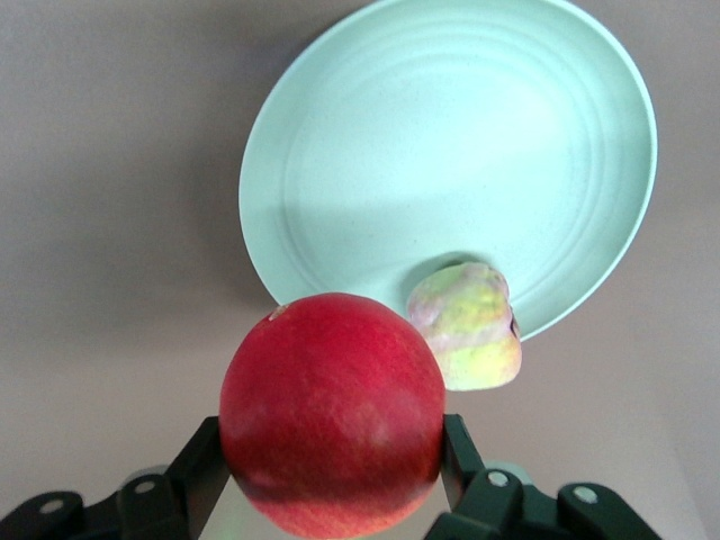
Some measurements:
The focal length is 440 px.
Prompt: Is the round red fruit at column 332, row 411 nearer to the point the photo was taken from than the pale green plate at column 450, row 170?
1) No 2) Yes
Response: 2

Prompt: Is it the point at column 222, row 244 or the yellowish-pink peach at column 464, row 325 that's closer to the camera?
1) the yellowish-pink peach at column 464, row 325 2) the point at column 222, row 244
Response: 1

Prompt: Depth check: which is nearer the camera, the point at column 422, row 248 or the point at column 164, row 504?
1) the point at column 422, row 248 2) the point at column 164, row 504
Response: 2

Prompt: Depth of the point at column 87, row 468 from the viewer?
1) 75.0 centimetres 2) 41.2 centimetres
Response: 2

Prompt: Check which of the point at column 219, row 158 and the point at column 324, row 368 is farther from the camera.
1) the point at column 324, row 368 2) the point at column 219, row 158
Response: 2

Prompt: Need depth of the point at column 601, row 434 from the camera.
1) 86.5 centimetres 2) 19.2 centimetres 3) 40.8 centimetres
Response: 3

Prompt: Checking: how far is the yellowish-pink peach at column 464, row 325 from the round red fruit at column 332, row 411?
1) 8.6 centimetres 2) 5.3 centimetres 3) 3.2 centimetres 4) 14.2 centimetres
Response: 4

